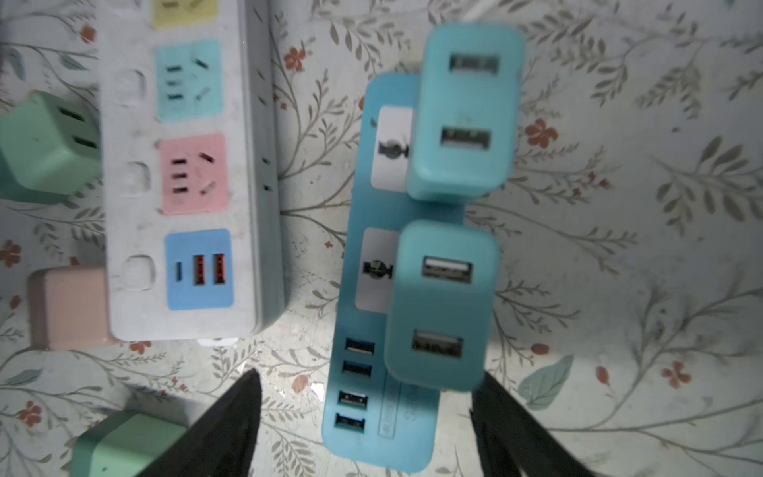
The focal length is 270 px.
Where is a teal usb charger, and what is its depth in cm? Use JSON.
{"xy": [449, 255], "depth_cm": 6.9}
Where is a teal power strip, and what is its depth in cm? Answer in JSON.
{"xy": [380, 413], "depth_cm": 11.5}
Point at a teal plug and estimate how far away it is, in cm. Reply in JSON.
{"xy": [49, 130], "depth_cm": 14.0}
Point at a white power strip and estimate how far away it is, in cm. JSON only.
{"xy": [186, 83], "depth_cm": 12.7}
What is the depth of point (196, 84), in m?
0.13
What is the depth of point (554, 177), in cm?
13.6
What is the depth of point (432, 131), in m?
0.07
